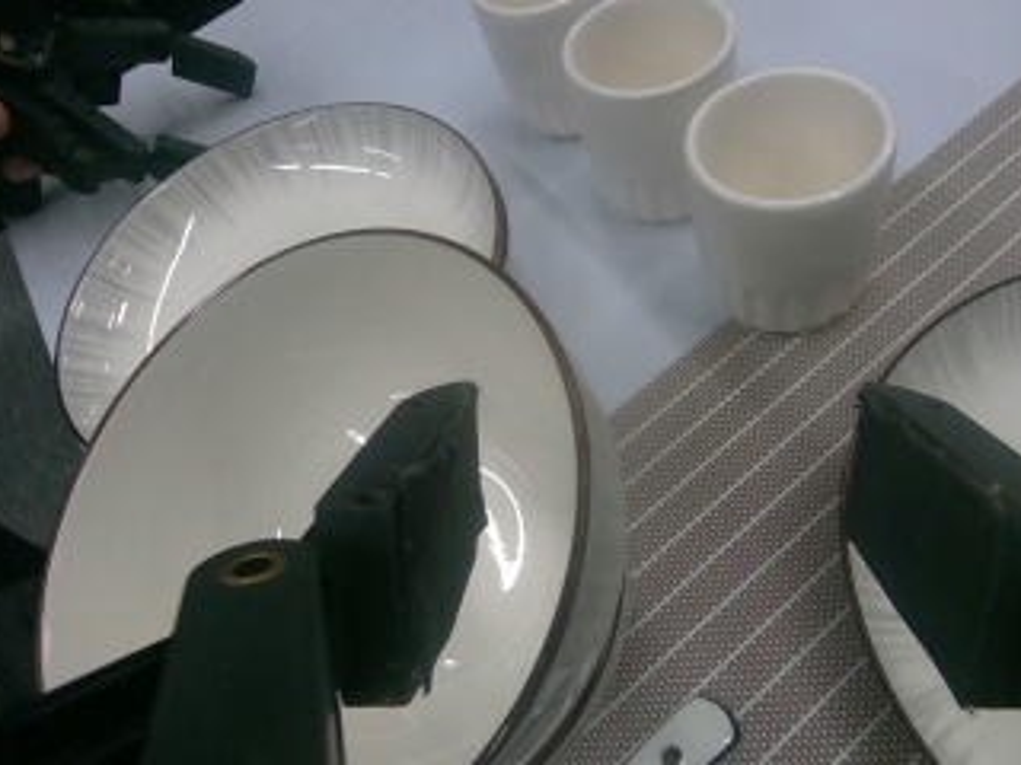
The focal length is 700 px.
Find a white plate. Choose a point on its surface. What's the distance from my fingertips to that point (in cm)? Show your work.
Where the fingertips would meet: pixel (657, 424), depth ≈ 11.2 cm
White plate: pixel (346, 167), depth ≈ 31.6 cm
Ahead = object depth − fingertip depth = 31.6 − 11.2 = 20.4 cm
Right of the fingertips ≈ -12.6 cm
Down from the fingertips ≈ -10.5 cm
Distance = √(ahead² + right² + down²) = √(20.4² + (-12.6)² + (-10.5)²) = 26.2 cm
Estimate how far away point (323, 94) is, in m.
0.384
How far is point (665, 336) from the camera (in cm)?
26.6
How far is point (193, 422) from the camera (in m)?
0.169
